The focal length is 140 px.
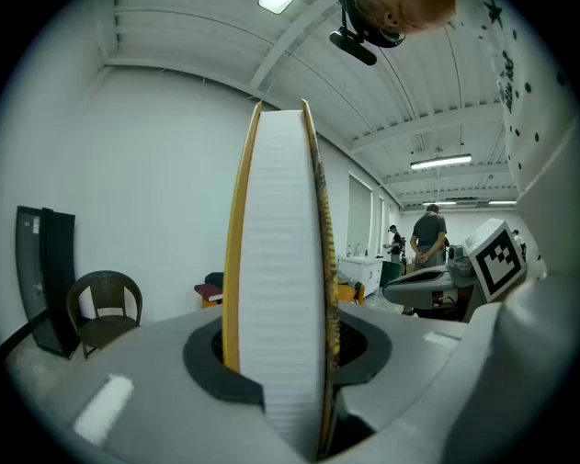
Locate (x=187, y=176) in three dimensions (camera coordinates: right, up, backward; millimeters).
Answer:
(-875, 474, -979)

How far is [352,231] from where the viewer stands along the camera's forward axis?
8.190ft

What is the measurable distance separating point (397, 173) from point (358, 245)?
2277 millimetres

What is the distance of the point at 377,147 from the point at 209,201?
2.809 m

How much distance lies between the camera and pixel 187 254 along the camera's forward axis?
1003mm

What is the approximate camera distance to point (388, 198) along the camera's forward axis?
12.383ft

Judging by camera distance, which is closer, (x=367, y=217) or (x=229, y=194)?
(x=229, y=194)

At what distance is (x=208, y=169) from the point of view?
108.0 cm

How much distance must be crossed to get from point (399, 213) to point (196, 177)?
19.178 feet

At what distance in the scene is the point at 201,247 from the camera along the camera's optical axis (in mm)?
1075

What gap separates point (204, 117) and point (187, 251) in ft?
4.266

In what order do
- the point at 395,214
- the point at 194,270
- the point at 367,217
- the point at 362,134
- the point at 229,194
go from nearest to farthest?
1. the point at 194,270
2. the point at 229,194
3. the point at 362,134
4. the point at 367,217
5. the point at 395,214

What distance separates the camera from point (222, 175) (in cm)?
116.6

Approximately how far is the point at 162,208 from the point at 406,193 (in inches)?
225.46

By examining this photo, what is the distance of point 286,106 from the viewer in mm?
1332

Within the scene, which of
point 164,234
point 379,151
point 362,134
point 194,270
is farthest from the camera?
point 379,151

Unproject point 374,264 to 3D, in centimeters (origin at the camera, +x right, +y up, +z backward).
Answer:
(141.0, -53.9, -208.0)

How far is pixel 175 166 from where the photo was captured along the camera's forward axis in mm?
905

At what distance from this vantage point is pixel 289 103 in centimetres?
134.5

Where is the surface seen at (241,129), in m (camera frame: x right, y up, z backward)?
(-0.516, 1.100, -1.225)

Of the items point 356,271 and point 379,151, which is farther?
point 379,151

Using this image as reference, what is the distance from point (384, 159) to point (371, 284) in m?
2.501
